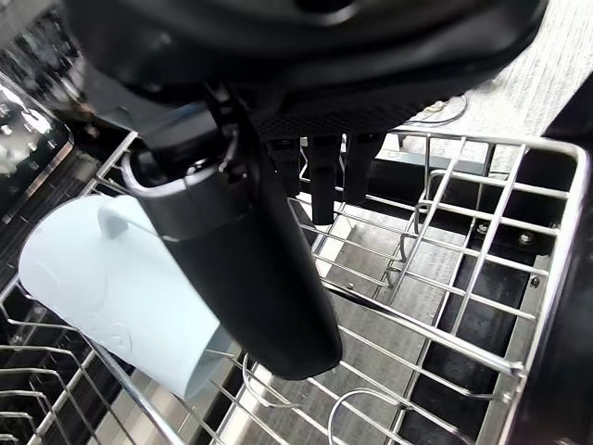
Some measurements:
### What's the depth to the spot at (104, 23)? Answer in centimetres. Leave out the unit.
4.2

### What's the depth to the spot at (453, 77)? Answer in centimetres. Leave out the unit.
5.2

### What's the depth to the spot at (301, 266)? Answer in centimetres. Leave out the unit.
7.5

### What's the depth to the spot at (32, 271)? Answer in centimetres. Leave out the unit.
14.4

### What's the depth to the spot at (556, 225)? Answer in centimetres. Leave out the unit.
18.1

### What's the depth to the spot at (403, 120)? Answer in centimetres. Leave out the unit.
6.7

